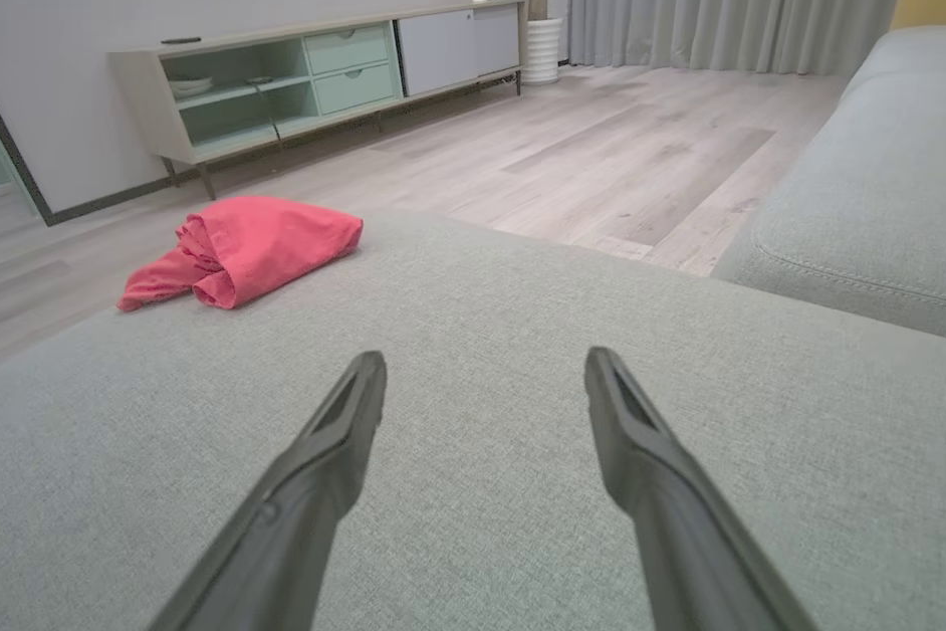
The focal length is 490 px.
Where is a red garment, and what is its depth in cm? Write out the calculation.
Location: (256, 241)
Edge pixels: (118, 305), (324, 208)
Apparent span = sqrt((324 - 118)^2 + (305 - 208)^2) = 228 px
True span: about 19.8 cm
Depth = focal length * true span / apparent span = 490 * 19.8 / 228 = 42.6 cm
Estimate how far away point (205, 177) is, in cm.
177.7
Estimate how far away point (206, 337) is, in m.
0.368
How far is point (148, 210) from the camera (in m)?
1.782
